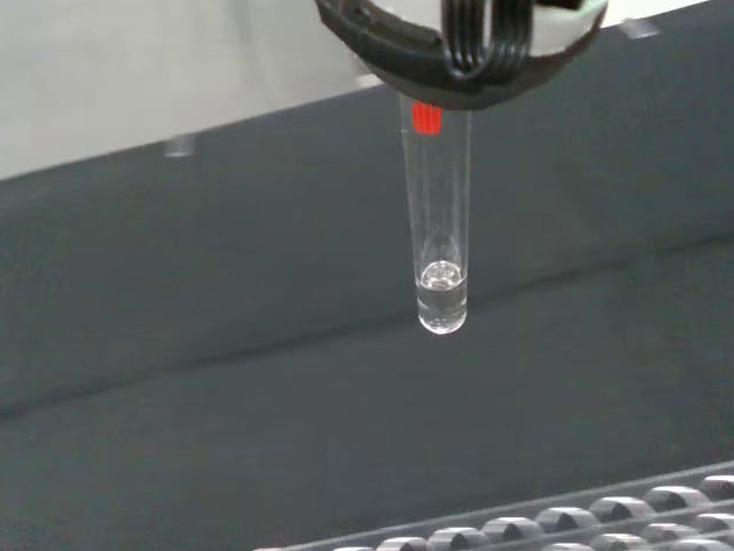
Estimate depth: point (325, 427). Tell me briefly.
Roughly 45.6 centimeters from the viewpoint.

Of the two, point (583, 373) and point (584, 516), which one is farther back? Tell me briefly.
I think point (583, 373).

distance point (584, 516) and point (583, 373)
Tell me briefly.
Roughly 14.3 centimeters.

